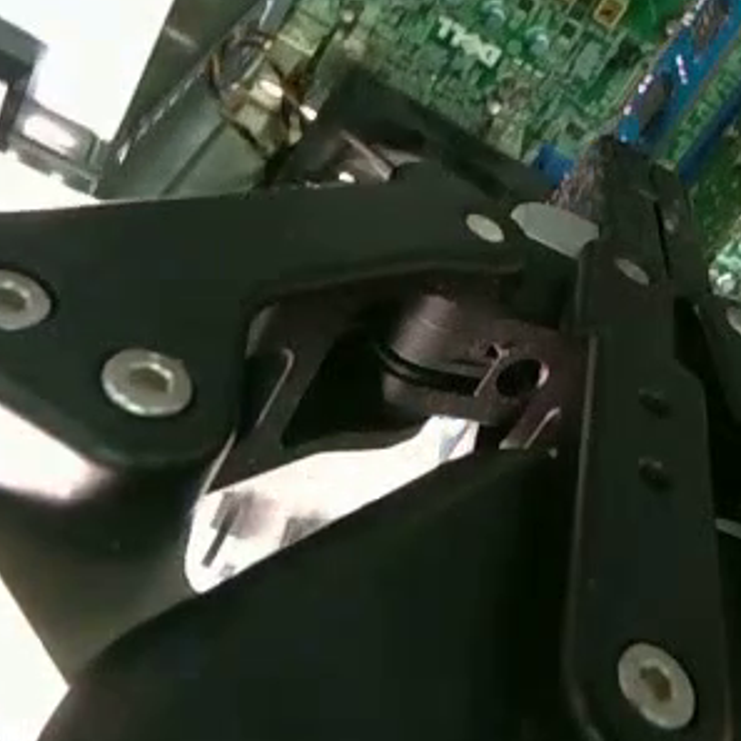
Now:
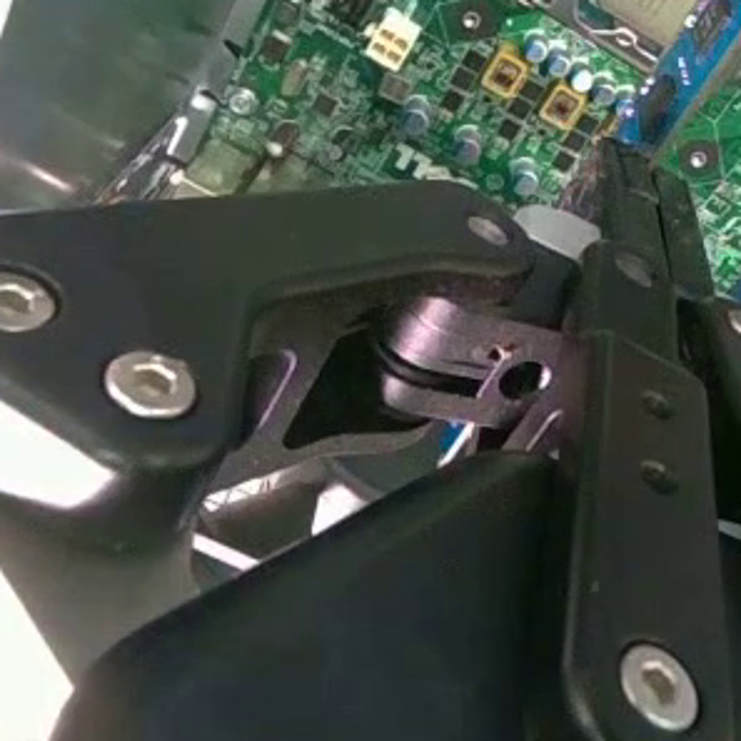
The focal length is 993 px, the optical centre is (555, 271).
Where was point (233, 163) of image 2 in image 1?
[312, 30]
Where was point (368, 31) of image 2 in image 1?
out of view
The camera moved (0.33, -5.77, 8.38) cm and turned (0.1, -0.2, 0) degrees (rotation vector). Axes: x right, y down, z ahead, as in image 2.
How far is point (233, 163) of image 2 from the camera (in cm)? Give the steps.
Same point in image 1: (312, 30)
Lens distortion: small
Without the rotation = (312, 30) rotated by (-0.1, 0.2, 0) degrees = (316, 32)
Shift in y = 32 - 163 = -131 px
Pixels from centre = 32 - 271 = -239 px
Depth = (focal length · move down - pixels from centre · move ahead) / shift = (993 · (-5.77) - (-239) · 8.38) / (-131) = (-5729.61 - (-2002.82)) / (-131) = -3726.79 / (-131) = 28.4 cm
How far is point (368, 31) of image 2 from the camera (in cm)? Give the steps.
Same point in image 1: out of view, so can't triangulate
Depth ≈ 26.6 cm
